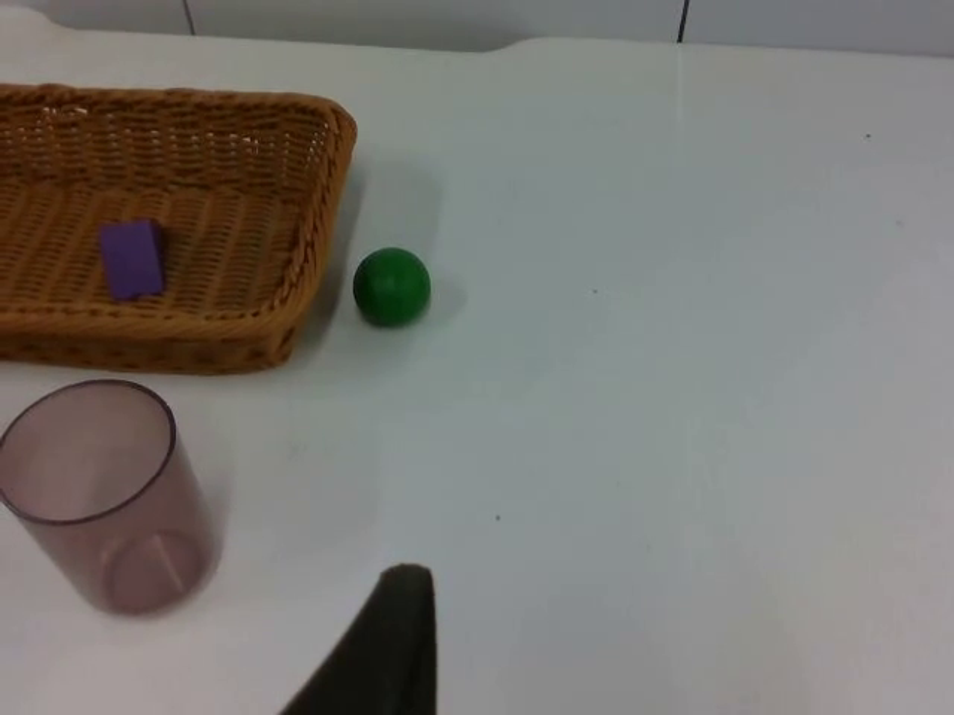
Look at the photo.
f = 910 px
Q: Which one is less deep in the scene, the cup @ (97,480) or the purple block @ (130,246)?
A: The cup
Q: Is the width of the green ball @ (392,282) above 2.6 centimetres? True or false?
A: True
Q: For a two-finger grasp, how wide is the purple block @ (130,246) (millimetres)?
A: 30 millimetres
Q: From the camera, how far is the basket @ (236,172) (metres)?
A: 0.586 metres
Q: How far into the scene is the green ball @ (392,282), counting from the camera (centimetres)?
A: 50.8 centimetres
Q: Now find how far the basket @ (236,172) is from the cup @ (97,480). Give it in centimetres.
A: 25.3 centimetres
